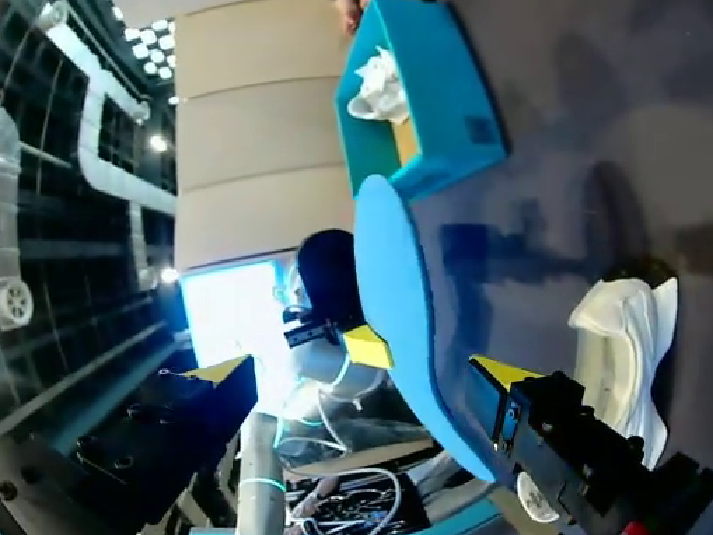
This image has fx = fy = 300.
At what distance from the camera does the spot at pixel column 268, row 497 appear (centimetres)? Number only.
42.9

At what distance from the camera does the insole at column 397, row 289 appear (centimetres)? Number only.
17.0

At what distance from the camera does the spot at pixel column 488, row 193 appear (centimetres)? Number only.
42.0

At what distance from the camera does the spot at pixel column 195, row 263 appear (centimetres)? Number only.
175.3

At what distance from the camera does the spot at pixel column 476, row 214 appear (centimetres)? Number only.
46.3

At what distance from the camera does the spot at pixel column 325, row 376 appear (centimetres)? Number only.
42.1

